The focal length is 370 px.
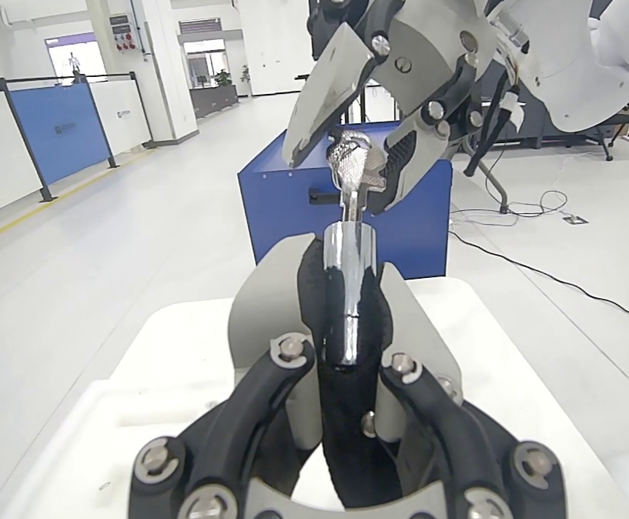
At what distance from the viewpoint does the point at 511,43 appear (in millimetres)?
225

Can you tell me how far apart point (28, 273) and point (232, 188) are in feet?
5.791

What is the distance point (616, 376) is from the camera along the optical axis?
114.9cm

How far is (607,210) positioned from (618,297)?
1.183 m

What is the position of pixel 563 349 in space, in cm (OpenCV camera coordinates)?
(94.5, 34.4, 129.7)

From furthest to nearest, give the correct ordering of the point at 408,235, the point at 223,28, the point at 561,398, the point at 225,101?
1. the point at 225,101
2. the point at 223,28
3. the point at 561,398
4. the point at 408,235

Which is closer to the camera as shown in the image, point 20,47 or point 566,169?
point 566,169

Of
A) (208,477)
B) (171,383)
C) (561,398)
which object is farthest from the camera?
(561,398)

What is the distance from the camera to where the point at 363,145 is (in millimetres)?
148

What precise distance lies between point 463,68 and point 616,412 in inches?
53.09

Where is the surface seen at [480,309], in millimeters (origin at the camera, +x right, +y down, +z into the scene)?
(280, 84, 596)

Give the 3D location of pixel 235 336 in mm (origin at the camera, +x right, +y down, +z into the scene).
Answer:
(-21, 21, 103)

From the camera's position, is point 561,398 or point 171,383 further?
point 561,398

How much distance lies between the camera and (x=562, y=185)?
283.9 cm

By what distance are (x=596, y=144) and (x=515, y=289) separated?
350.0 cm

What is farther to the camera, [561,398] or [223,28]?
[223,28]

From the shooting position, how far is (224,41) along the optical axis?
6683 millimetres

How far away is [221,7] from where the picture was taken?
6.450 metres

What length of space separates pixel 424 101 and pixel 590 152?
184.31 inches

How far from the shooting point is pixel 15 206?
377.6 cm

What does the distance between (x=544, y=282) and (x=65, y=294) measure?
251.7cm

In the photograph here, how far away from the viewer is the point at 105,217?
10.542 feet

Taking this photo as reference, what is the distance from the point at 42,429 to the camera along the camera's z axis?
124.4 cm
